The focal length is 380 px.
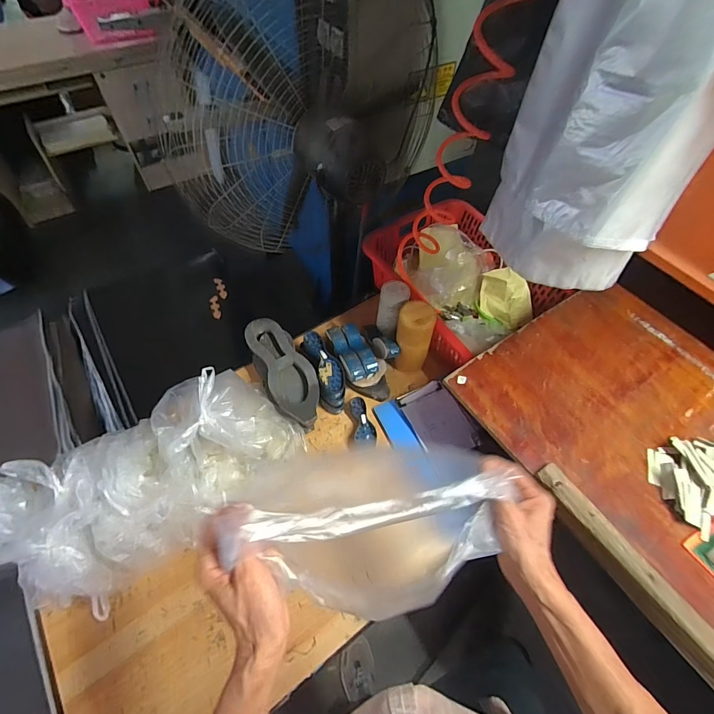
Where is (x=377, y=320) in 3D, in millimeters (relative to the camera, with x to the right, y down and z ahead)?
(50, -92, 949)

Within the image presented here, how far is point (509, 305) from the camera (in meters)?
0.985

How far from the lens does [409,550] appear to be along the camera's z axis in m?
0.675

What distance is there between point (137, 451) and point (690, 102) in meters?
0.907

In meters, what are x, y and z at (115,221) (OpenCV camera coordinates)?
(-1.433, -0.801, 2.265)

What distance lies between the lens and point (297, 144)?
2.715 ft

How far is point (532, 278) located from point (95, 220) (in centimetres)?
257.4

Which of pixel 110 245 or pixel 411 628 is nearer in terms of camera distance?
pixel 411 628

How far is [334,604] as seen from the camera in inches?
15.06

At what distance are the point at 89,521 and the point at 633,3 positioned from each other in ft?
3.109

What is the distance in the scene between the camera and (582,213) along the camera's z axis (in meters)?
0.424

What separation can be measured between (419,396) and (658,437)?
1.471 ft

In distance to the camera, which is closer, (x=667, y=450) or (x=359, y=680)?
(x=667, y=450)

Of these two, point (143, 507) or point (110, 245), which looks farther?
point (110, 245)

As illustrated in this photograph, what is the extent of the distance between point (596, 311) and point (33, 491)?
1.136 m

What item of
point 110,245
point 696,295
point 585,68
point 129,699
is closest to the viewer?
point 585,68

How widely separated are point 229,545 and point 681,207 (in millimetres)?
989

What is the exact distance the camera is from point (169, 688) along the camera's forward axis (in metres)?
0.631

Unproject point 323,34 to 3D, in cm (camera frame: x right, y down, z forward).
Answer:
(-7.5, -72.5, 85.8)

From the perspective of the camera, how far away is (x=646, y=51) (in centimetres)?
33.7

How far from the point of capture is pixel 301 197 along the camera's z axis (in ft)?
3.125

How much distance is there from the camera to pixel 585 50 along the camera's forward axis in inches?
15.07

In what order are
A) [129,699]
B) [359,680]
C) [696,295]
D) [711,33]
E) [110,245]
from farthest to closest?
[110,245] → [359,680] → [696,295] → [129,699] → [711,33]
